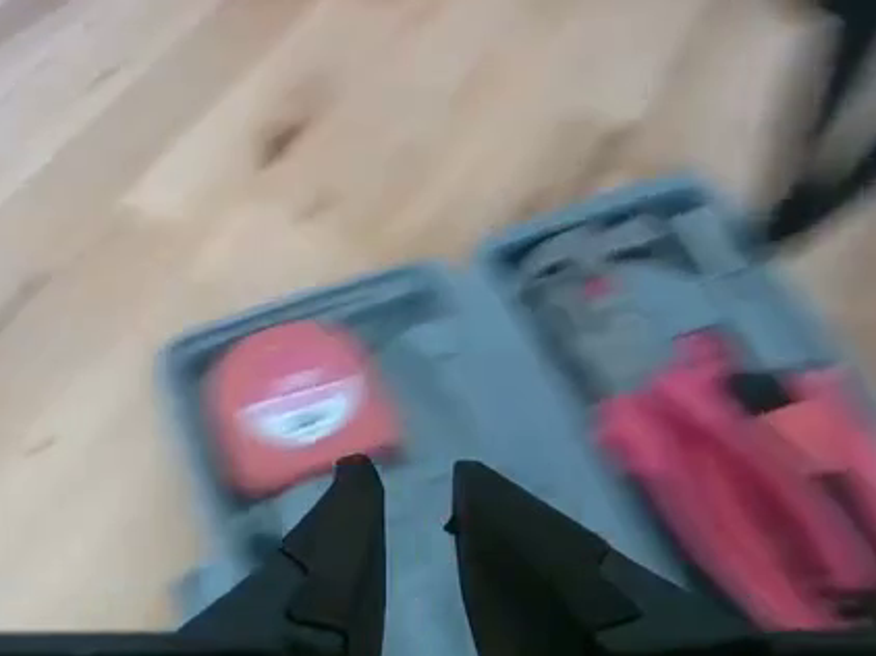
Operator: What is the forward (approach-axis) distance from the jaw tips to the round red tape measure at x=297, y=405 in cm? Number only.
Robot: 13.1
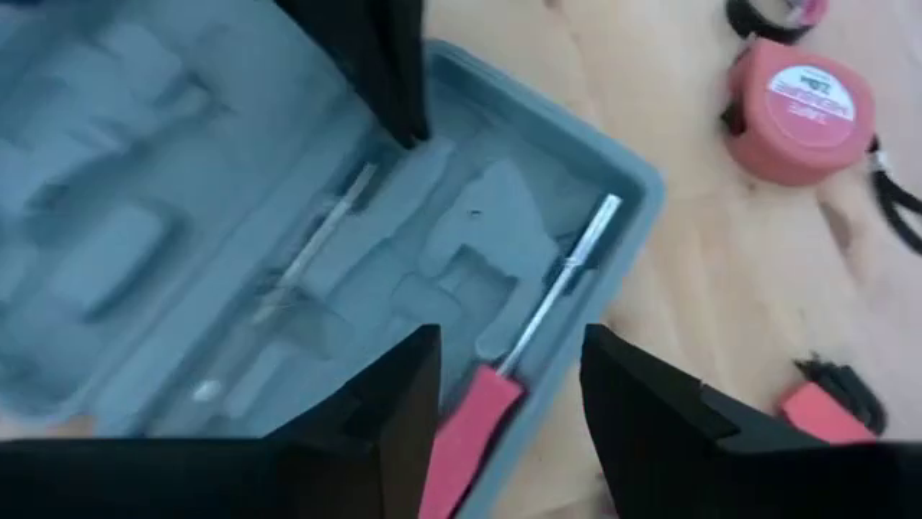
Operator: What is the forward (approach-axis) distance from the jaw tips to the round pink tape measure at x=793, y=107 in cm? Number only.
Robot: 12.6
